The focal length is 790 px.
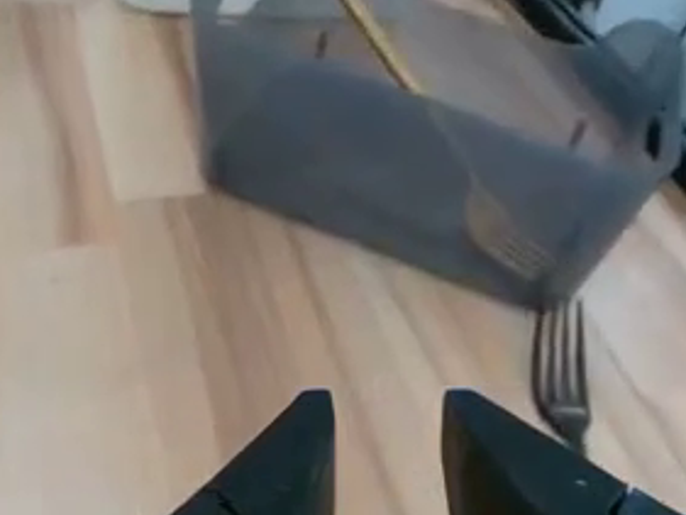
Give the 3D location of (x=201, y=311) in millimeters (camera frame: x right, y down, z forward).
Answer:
(-55, 21, 303)

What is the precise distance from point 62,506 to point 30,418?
3.5 centimetres

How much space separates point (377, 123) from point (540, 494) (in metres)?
0.242

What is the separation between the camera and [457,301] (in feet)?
1.095

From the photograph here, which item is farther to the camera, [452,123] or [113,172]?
[113,172]

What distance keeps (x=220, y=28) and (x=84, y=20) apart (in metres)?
0.173

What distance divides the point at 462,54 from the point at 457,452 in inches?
13.37

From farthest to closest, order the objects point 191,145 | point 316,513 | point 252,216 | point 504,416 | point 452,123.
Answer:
1. point 191,145
2. point 252,216
3. point 452,123
4. point 504,416
5. point 316,513

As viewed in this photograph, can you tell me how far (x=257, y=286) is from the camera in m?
0.318

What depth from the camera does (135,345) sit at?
0.934 ft

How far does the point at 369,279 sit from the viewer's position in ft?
1.095

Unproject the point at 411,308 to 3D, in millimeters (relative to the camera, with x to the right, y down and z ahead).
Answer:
(28, 21, 326)

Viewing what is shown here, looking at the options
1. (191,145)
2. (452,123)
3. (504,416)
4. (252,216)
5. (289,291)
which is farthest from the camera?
(191,145)

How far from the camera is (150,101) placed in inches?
15.59

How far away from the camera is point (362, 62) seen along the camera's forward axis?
0.404 m

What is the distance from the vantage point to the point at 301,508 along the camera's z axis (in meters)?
0.070

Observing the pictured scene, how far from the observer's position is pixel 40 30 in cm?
42.6

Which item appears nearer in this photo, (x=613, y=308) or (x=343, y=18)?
(x=613, y=308)

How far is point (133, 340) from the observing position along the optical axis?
0.286 m

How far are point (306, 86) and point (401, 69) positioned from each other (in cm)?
7.1

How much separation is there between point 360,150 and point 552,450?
0.782 feet

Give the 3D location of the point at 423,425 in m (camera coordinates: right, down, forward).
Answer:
(0.029, 0.061, 0.283)

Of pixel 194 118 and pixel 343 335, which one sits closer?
pixel 343 335
